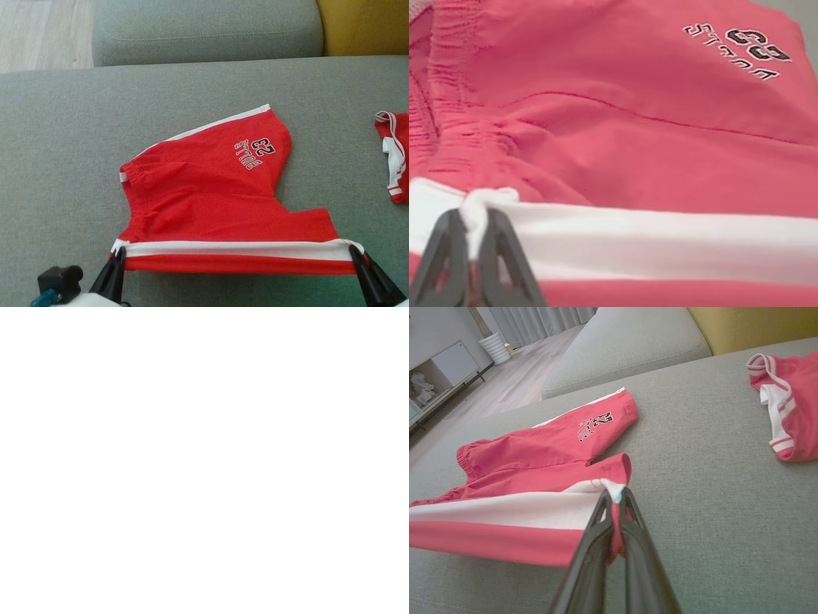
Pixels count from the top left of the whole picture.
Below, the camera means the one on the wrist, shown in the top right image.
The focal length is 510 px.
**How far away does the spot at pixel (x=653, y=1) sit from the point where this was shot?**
34.2 centimeters

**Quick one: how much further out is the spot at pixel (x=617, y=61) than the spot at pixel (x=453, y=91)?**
4.8 centimeters

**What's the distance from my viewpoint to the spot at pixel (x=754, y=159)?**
26.8 centimeters

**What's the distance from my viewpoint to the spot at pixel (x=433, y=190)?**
12.1 centimeters

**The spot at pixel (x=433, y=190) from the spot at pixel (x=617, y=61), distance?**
14.1 centimeters

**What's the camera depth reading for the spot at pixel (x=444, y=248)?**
8.7 centimeters

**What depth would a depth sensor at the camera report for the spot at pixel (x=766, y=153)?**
27.4 centimeters

